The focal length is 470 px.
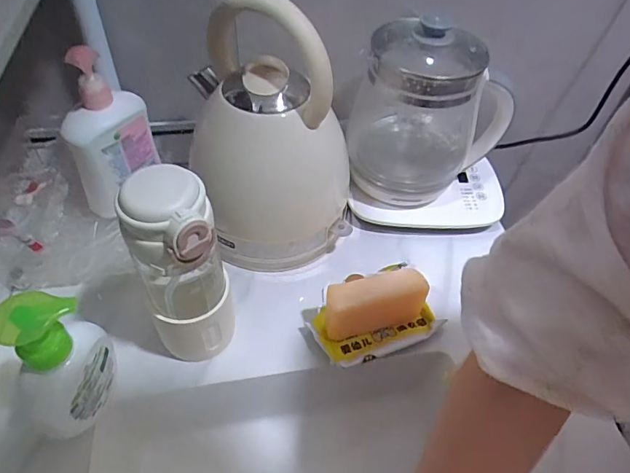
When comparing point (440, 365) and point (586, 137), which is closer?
point (440, 365)

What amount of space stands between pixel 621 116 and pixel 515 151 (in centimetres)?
55.4

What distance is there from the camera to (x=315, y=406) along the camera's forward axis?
0.50 metres

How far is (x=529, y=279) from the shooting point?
0.26m

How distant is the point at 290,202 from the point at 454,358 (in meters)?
0.24

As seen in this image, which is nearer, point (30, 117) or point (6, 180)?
point (6, 180)

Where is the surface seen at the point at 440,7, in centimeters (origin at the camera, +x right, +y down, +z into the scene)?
(15.2, -27.8, 56.6)

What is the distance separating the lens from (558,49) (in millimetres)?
620

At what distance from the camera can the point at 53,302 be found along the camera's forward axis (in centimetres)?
33.7

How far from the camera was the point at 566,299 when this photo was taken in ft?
0.79

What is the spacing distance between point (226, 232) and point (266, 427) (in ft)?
0.71

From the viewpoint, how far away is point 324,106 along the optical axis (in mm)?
475

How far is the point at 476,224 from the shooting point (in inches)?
23.40

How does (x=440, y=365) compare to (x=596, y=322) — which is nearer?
(x=596, y=322)

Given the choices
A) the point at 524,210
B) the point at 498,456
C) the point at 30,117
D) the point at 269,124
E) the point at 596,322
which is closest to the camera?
the point at 596,322

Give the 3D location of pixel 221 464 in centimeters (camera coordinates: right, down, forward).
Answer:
(-9.9, 24.3, 49.8)

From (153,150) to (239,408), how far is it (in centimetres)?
31.2

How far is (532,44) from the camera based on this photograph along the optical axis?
584mm

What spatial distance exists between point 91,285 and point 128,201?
24.4 cm

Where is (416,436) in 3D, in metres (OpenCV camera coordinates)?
(0.108, 0.213, 0.498)

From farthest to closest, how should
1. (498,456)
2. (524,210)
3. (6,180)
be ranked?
(524,210)
(6,180)
(498,456)

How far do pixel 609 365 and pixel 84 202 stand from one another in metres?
0.55

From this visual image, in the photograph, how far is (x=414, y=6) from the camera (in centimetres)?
50.8
